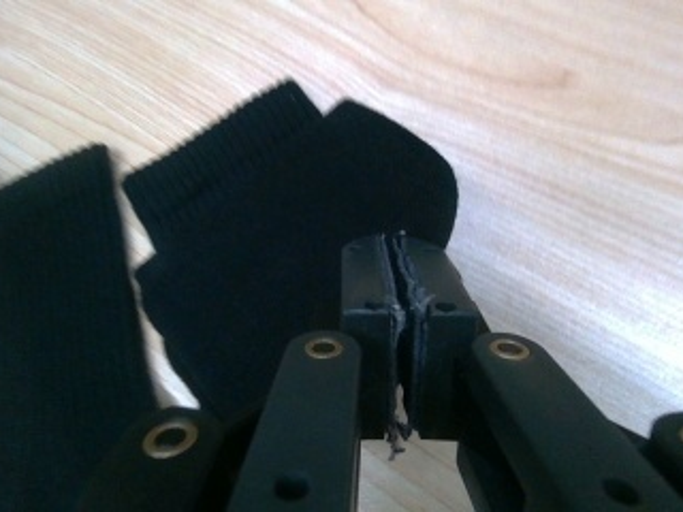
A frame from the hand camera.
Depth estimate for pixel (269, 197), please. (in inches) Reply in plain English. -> Pixel (269, 197) has a depth from the camera of 5.9 inches.
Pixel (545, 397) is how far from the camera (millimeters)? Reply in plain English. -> The distance between the lens and pixel (545, 397) is 63 millimeters.
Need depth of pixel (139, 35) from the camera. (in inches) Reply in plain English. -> The distance between the lens and pixel (139, 35) is 7.7 inches.
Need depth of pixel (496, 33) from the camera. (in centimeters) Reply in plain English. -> The z-distance from the camera to pixel (496, 33) is 16.6 centimeters.
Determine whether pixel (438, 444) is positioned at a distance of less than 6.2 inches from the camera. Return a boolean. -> true
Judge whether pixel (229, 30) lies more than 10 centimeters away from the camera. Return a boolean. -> true
